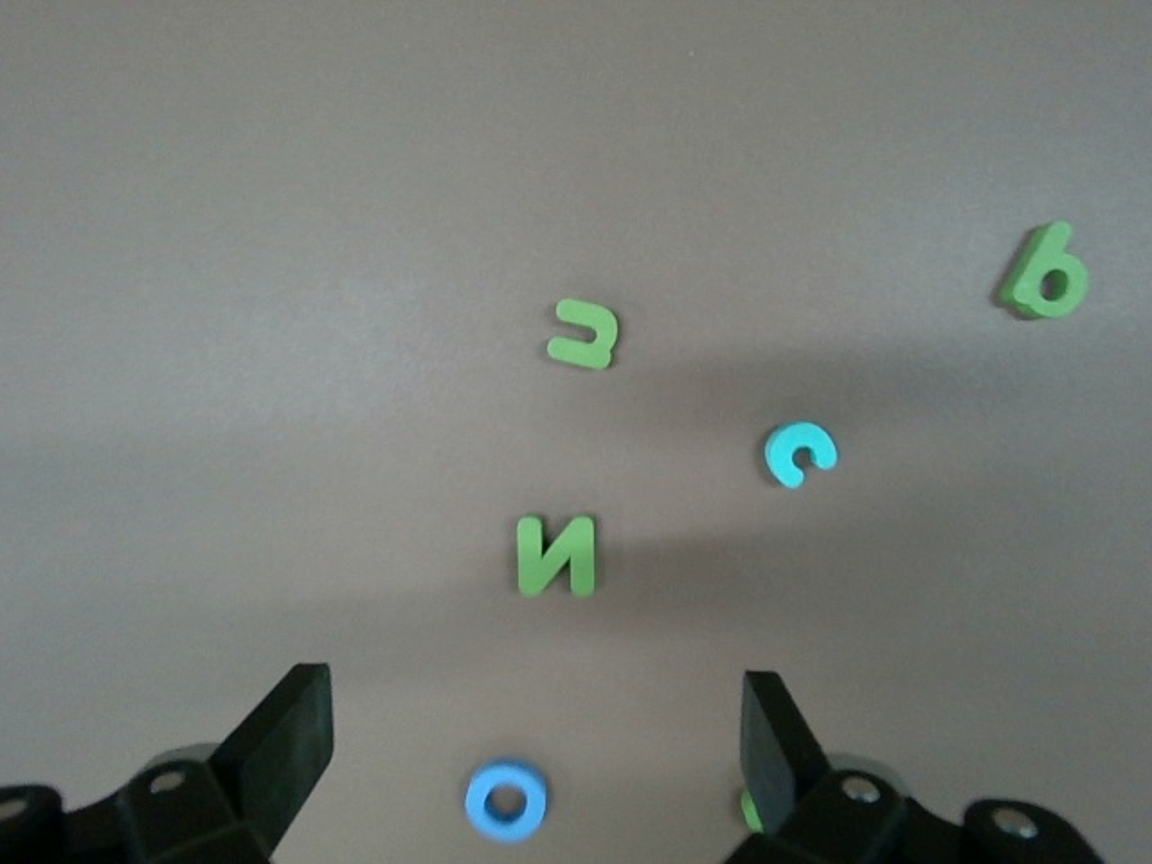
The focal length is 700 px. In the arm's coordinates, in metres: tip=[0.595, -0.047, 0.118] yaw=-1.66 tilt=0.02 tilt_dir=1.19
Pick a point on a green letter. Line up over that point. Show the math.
Green letter: at (573, 549)
Going straight down, the gripper lands at: (562, 573)
Error right in the picture ≈ 0.004 m
Error up in the picture ≈ 0.009 m
Picture right, in the arm's axes = (cos(yaw), sin(yaw)) = (cos(-1.66), sin(-1.66)) = (-0.089, -0.996)
Picture up, in the arm's axes = (-sin(yaw), cos(yaw)) = (0.996, -0.089)
Move = error right × picture right + error up × picture up = 0.004 × (-0.089, -0.996) + 0.009 × (0.996, -0.089) = (0.009, -0.005) m
Goal = tip + move = (0.595, -0.047) + (0.009, -0.005) = (0.604, -0.052) m
Distance to move = √(0.009² + (-0.005)²) = 0.010 m
Lined up already (within 0.02 m)? 0.010 < 0.02, so yes
